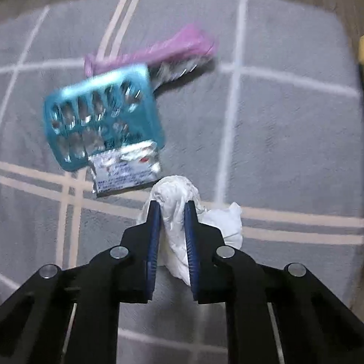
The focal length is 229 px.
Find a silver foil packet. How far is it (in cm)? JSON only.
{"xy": [125, 172], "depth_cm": 17.2}
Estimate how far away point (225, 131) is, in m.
0.175
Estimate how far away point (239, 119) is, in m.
0.175
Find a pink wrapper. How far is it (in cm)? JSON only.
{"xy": [160, 53], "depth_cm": 16.7}
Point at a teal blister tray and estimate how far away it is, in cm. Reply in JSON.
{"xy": [101, 118], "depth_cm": 17.1}
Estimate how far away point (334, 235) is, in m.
0.144
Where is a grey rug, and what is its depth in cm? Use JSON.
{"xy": [287, 140], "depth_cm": 16.6}
